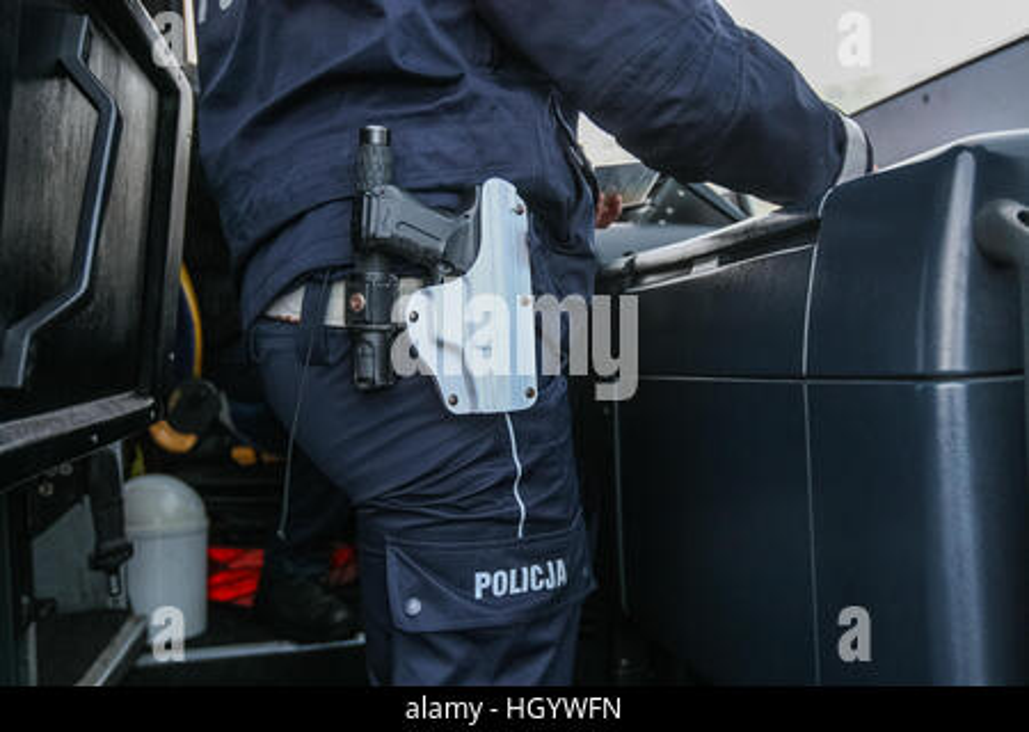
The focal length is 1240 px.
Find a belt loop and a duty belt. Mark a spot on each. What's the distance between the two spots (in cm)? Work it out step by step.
Belt loop: at (314, 321), depth ≈ 108.6 cm
Duty belt: at (334, 305), depth ≈ 109.3 cm
Offset in the image plane ≈ 2.2 cm
Depth offset = 109.3 - 108.6 = 0.7 cm
Distance = √(offset in the image plane² + depth offset²) = √(2.2² + 0.7²) = 2.3 cm
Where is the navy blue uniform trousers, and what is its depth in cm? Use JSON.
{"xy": [440, 511], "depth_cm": 107.1}
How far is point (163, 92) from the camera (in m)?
1.30
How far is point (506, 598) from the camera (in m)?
1.07
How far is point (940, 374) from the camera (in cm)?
93.8
